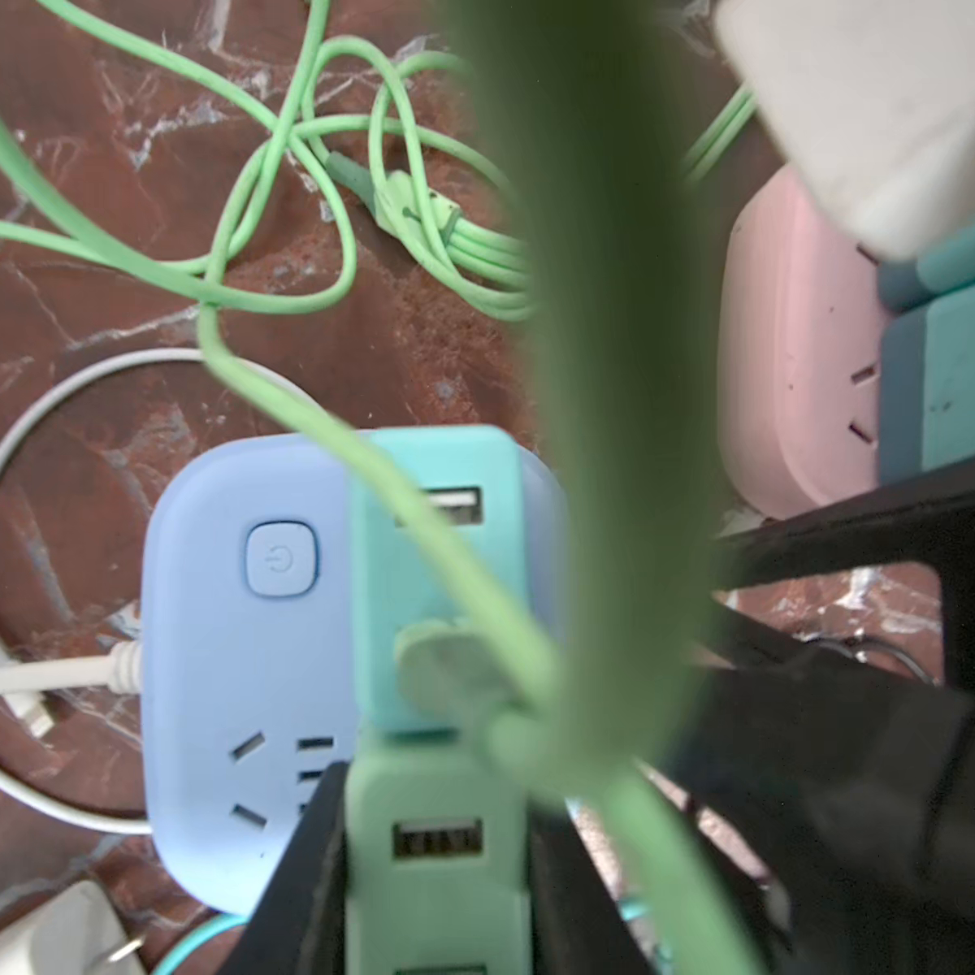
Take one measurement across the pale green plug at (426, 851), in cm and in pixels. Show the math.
Physical size ≈ 2.4 cm
Edge pixels: (348, 851), (526, 851)
Size in pixels = 526 − 348 = 178 px
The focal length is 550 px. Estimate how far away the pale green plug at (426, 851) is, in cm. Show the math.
Distance = focal length × physical size / size in pixels = 550 × 2.4 / 178 = 7.4 cm
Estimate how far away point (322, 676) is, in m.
0.119
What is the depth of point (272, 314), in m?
0.157
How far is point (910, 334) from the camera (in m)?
0.125
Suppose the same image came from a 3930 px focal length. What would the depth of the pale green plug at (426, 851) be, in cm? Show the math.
Distance = focal length × physical size / size in pixels = 3930 × 2.4 / 178 = 53.0 cm
